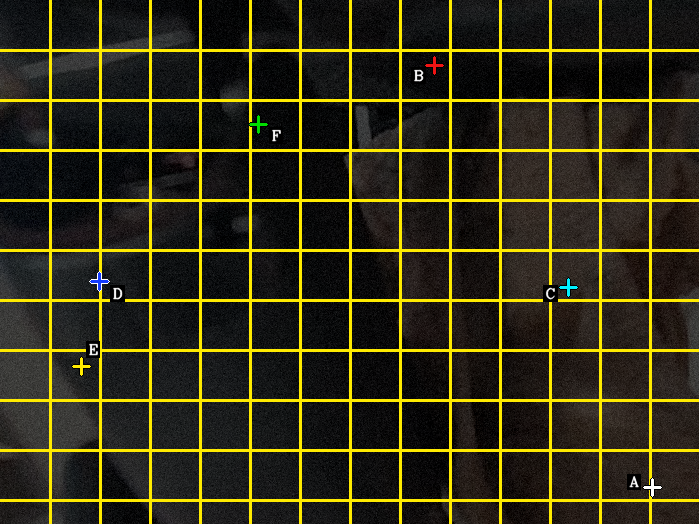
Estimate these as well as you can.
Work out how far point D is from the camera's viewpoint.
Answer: 5.9 cm, roughly.
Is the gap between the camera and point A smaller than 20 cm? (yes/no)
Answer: yes
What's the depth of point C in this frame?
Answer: 6.9 cm, roughly.
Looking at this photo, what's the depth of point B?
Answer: About 6.8 cm.
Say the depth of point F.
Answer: About 5.9 cm from the camera.
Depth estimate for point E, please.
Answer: Looks like 6.7 cm.
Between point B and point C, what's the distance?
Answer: They're about 3.1 cm apart.
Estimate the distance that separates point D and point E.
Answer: It's about 1.3 cm.
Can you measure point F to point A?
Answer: It comes to 6.6 cm.
